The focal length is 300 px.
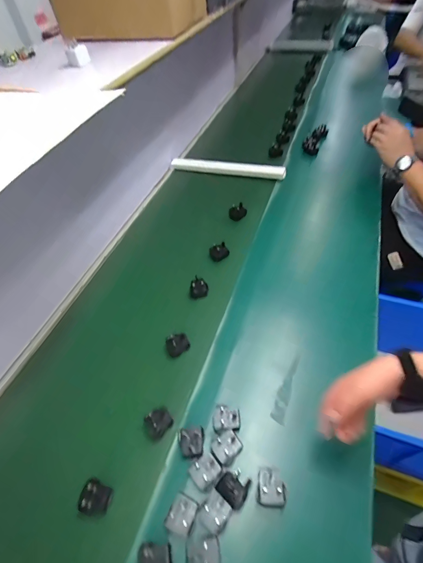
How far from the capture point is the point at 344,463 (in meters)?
0.543

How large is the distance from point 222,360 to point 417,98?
4.567ft

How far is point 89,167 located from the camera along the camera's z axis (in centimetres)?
121.7

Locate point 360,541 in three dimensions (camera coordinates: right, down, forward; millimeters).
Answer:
(240, 419, 490)

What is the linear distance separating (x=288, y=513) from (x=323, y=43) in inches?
86.79

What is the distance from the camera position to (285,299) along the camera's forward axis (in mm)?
1168

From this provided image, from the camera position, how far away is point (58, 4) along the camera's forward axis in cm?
75.2

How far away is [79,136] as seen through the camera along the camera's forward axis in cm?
114.2

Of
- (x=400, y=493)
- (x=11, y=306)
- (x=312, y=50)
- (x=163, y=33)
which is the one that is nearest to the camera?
(x=163, y=33)

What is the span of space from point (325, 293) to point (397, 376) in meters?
0.742

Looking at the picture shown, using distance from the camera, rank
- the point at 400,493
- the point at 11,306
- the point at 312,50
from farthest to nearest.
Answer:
the point at 312,50 → the point at 11,306 → the point at 400,493

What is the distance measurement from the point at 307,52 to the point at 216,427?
1990 millimetres

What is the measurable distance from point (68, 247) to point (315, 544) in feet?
4.246

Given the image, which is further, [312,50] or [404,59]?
[312,50]

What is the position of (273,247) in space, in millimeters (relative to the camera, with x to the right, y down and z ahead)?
(221, -122, 1092)

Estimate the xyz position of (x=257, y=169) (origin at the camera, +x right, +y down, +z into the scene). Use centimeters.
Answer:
(16.0, -38.7, 105.4)

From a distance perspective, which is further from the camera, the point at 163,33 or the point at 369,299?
the point at 369,299

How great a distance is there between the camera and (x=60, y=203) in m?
1.260

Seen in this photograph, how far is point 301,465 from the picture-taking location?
54.9 centimetres

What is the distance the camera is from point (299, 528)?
50.6cm

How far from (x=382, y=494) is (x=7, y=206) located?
175.9 centimetres

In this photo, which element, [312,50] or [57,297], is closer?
[57,297]

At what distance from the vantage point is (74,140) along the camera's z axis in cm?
114.6
